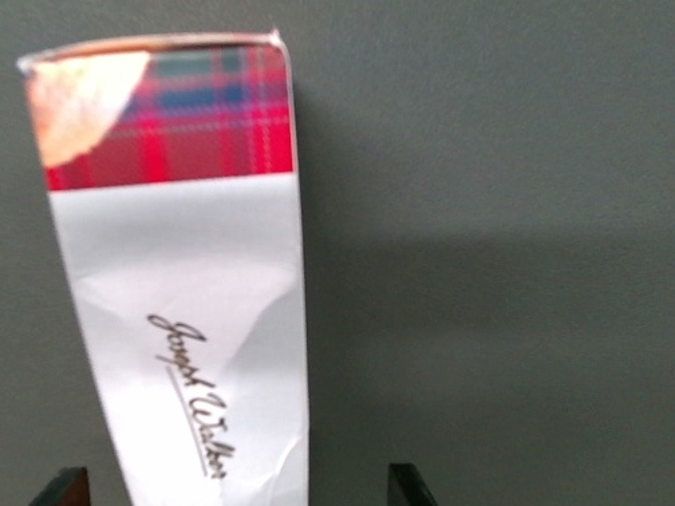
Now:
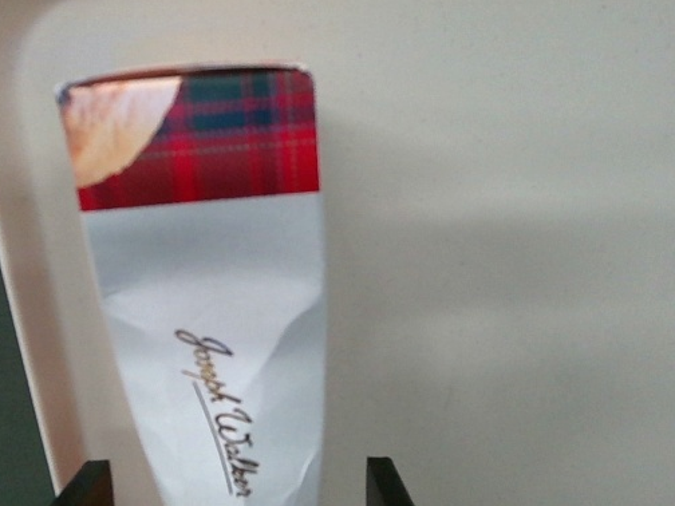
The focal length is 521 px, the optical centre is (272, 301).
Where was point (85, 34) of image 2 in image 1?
out of view
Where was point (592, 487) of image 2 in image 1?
out of view
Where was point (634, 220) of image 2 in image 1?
out of view
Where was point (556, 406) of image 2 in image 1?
out of view
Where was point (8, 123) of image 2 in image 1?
out of view
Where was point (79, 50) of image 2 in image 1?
out of view
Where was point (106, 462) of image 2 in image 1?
on the gripper
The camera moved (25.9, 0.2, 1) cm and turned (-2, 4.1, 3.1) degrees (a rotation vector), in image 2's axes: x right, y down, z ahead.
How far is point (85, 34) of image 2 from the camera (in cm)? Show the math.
In image 1: out of view, so can't triangulate
Depth by eye ≈ 14.0 cm
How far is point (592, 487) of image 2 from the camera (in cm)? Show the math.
In image 1: out of view, so can't triangulate
Depth by eye ≈ 20.2 cm
